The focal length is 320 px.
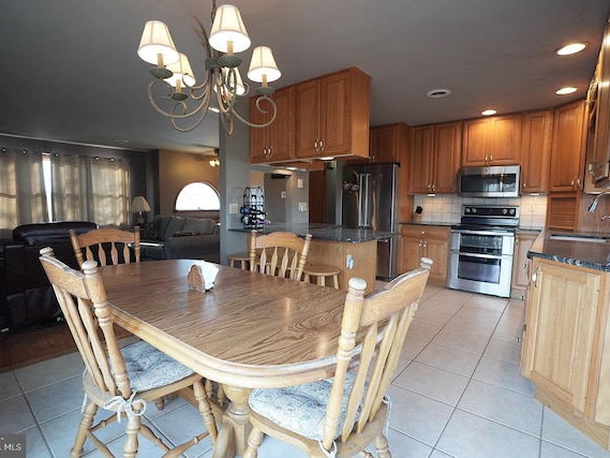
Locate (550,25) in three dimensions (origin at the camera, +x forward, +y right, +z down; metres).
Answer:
(2.02, 1.50, -1.25)

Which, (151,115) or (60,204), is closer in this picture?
(151,115)

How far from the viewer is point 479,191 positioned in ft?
13.6

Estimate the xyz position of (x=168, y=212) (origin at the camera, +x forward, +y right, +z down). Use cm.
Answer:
(711, -305, -36)

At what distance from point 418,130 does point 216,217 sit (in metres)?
5.20

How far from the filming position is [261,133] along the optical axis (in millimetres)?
3357

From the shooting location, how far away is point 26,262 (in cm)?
264

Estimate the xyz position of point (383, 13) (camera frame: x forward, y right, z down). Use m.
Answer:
(1.87, 0.45, -1.24)

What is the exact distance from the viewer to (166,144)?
627 centimetres

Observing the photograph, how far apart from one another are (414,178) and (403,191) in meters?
0.26

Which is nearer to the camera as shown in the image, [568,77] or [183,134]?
[568,77]

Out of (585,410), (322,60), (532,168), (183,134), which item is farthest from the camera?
(183,134)

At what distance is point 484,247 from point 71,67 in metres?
4.63

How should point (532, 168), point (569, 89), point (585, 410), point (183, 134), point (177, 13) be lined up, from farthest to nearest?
point (183, 134) → point (532, 168) → point (569, 89) → point (177, 13) → point (585, 410)

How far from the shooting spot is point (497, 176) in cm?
405

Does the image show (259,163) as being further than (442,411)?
Yes

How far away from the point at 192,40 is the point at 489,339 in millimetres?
3221

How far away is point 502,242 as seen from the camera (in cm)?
386

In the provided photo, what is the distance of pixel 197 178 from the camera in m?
7.62

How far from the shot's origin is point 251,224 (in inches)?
135

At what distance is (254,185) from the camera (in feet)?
11.9

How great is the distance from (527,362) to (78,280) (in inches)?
89.5

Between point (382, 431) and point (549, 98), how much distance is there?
12.5ft
